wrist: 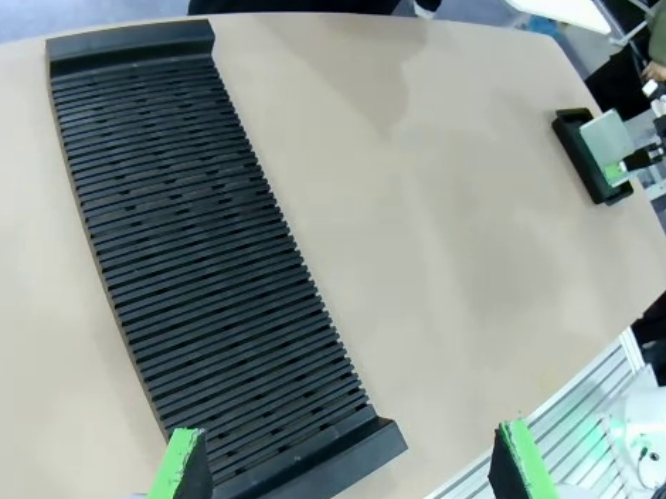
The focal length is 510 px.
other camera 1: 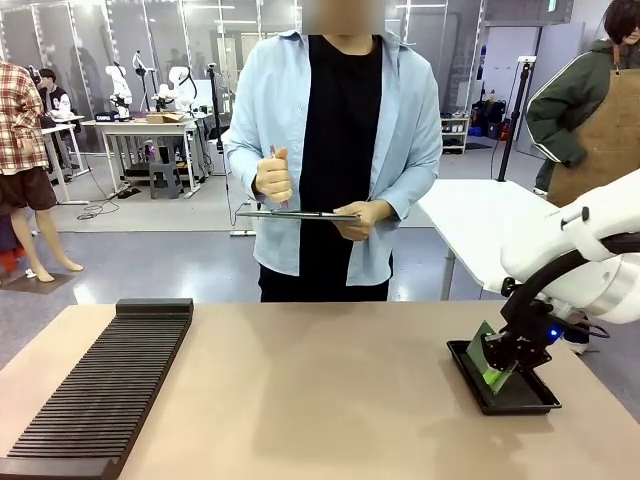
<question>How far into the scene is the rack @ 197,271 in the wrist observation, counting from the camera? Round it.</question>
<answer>About 16 inches</answer>
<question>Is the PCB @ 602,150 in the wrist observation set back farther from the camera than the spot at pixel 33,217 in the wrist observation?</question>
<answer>Yes</answer>
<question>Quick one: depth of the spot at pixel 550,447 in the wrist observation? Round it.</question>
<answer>About 30 inches</answer>
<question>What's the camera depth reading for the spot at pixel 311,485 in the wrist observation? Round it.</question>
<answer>About 14 inches</answer>
